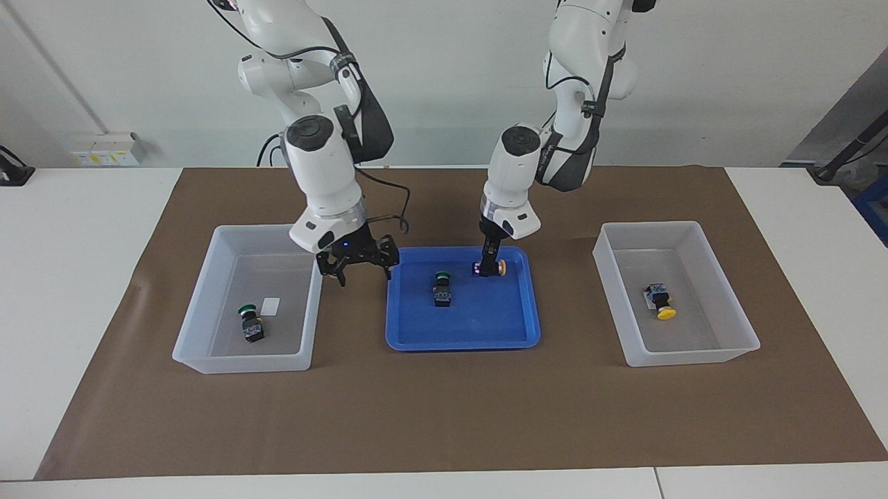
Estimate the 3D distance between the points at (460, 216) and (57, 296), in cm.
96.2
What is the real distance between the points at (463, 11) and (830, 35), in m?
1.413
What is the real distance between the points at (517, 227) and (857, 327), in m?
0.863
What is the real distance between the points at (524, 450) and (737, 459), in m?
0.405
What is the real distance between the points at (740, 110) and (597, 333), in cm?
158.7
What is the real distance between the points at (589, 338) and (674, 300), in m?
0.232
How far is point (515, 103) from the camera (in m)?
1.827
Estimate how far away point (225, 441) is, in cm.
80.1
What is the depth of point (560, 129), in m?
1.286
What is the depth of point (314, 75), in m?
1.113
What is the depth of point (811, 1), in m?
1.528
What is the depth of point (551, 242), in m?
1.099
